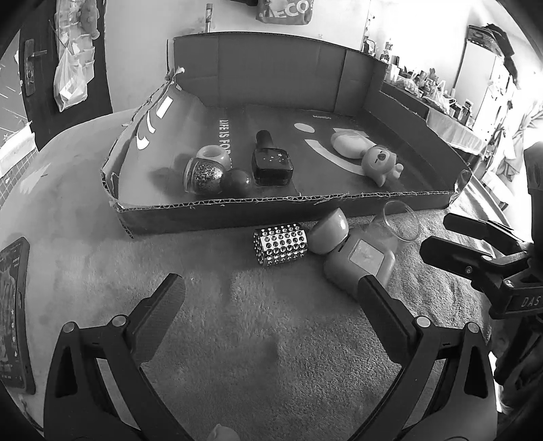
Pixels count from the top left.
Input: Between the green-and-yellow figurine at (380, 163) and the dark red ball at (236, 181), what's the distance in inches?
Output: ~6.0 in
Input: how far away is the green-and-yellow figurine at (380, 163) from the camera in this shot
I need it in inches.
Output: ~7.8 in
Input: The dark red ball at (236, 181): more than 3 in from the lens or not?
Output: yes
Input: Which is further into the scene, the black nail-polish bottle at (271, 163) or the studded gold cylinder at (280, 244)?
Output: the black nail-polish bottle
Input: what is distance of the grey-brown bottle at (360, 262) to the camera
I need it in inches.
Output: ~5.1 in
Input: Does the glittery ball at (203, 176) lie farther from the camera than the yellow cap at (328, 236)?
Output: yes
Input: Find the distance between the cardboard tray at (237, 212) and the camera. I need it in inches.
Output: ~5.2 in
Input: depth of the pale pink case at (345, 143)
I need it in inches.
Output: ~9.2 in
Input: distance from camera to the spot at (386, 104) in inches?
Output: ~11.4 in
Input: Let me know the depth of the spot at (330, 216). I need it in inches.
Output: ~5.2 in
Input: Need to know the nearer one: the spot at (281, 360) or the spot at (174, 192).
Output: the spot at (281, 360)
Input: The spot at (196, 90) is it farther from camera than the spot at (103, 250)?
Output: yes
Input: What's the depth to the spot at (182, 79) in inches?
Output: ~10.2 in
